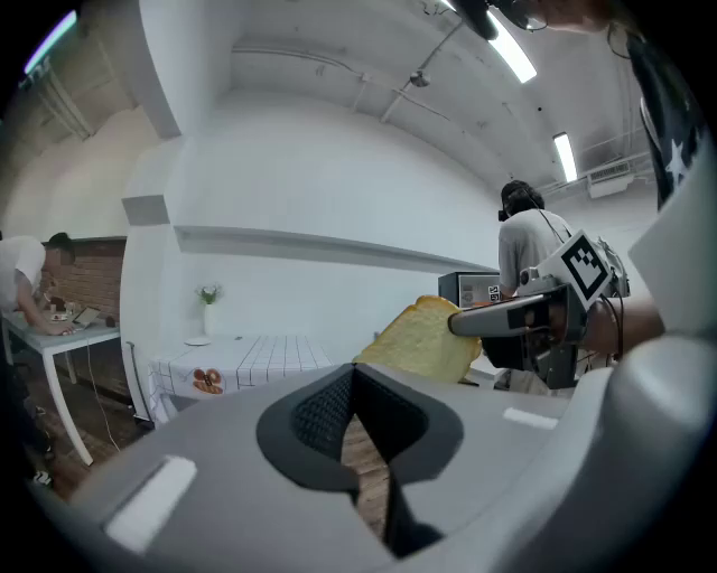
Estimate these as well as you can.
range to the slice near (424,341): 16.8 cm
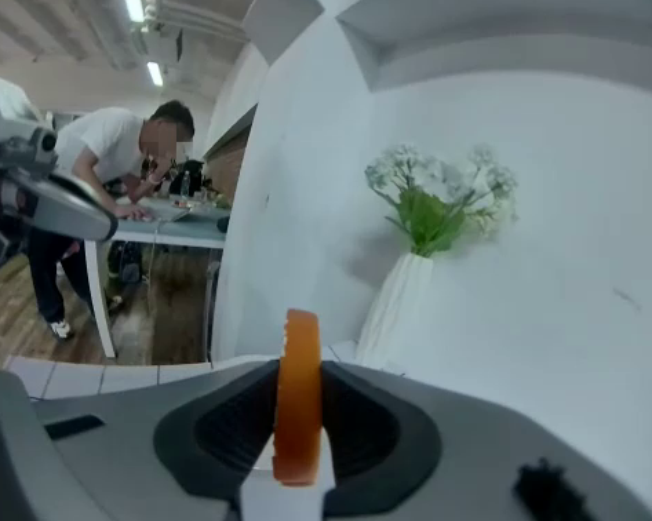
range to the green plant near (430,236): 26.6 cm
